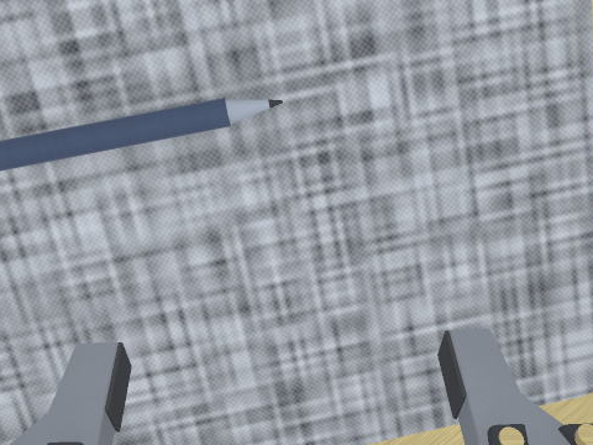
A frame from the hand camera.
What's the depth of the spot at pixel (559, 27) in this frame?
roughly 23 cm

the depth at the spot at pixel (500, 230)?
roughly 25 cm

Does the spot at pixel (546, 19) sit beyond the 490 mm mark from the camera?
no

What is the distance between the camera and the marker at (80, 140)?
roughly 22 cm

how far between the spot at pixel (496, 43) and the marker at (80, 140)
roughly 17 cm

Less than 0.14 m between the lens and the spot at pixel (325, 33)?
no

